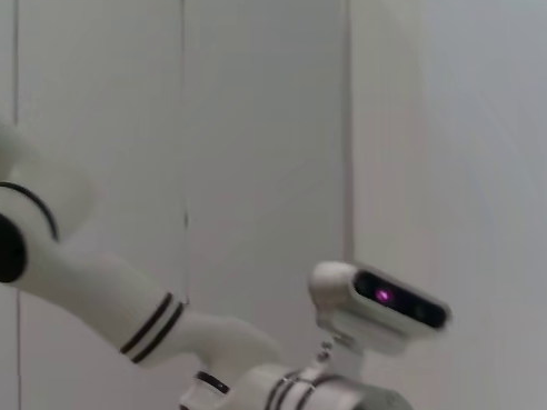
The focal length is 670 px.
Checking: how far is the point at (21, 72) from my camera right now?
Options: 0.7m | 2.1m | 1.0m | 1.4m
1.4m

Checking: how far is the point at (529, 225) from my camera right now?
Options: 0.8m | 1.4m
0.8m

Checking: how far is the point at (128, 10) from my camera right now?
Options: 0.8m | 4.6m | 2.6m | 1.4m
1.4m

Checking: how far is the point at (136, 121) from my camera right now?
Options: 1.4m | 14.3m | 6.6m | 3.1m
1.4m

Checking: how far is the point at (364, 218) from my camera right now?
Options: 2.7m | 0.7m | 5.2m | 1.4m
1.4m

